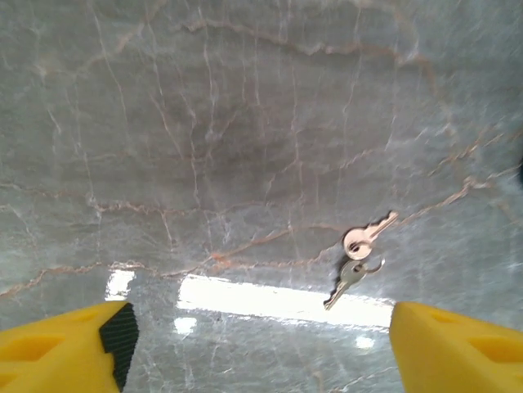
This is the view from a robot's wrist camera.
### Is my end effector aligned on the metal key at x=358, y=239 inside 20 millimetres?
no

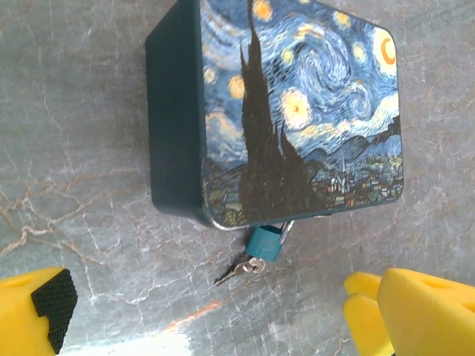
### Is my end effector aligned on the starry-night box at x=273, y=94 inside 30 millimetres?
no

